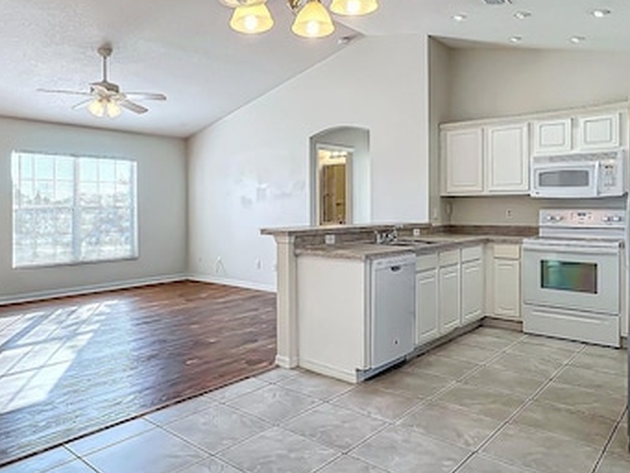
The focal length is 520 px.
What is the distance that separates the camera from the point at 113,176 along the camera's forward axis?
7667mm

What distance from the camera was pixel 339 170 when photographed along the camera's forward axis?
903 centimetres

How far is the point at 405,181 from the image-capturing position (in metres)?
5.87

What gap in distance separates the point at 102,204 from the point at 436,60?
5074 millimetres

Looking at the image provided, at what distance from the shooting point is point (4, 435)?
8.98ft

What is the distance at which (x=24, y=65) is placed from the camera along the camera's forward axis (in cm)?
500

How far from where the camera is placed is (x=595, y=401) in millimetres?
3451

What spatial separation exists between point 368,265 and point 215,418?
141cm

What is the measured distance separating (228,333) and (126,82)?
318 centimetres

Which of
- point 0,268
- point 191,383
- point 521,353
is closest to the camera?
point 191,383

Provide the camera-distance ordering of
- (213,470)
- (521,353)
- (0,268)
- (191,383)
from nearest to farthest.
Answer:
(213,470), (191,383), (521,353), (0,268)

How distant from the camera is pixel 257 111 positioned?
7407mm

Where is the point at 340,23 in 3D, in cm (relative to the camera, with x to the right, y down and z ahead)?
(25, -225, 539)

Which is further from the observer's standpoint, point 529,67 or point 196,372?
point 529,67

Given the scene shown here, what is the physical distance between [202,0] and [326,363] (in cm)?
330

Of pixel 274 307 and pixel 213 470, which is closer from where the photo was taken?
pixel 213 470

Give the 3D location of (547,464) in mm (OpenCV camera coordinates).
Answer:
(1086, 1073, 2634)

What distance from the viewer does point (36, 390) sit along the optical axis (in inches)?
134

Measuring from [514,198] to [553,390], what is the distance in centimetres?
264

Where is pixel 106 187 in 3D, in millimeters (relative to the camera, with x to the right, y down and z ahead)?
(-3178, -750, 7564)

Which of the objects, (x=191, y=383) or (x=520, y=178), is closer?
(x=191, y=383)

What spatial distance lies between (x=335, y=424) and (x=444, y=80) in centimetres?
431

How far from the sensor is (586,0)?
3824 mm
